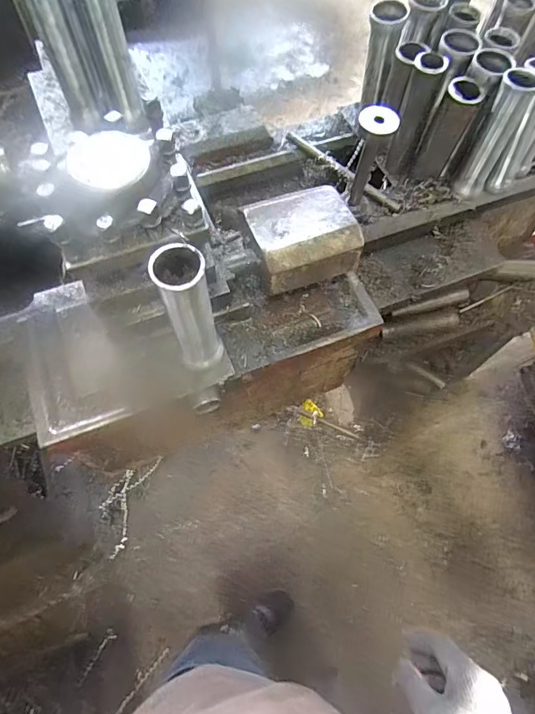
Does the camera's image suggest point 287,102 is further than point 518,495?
Yes

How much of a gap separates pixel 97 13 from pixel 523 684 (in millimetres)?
1722

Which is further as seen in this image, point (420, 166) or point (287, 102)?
point (287, 102)

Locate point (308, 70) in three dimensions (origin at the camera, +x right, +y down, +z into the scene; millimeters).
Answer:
(207, -1456, 2157)

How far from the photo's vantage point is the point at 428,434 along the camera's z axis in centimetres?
141.9

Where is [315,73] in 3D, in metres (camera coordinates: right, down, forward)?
(0.244, -1.444, 2.159)

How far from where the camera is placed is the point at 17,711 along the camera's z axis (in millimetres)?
810

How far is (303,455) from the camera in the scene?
139.1cm

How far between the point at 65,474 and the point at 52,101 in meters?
0.97

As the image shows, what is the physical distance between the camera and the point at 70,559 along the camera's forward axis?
3.951 feet

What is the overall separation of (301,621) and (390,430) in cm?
62.7

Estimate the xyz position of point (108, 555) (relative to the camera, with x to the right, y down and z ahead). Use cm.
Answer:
(-46.6, 58.1, 124.4)

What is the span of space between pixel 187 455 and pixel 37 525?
452 mm

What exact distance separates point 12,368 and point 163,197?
375 mm

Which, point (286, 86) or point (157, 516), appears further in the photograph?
point (286, 86)

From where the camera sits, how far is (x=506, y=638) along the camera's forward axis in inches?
46.76

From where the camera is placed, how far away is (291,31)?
7.255 feet

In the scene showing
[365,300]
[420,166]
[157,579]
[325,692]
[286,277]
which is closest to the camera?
[286,277]

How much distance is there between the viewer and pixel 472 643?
119.9 centimetres

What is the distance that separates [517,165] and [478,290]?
1.112ft

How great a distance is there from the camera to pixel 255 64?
2.19m

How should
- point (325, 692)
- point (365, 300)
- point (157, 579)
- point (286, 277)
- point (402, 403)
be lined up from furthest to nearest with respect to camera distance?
point (402, 403), point (157, 579), point (325, 692), point (365, 300), point (286, 277)

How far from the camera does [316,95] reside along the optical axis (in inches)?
82.19
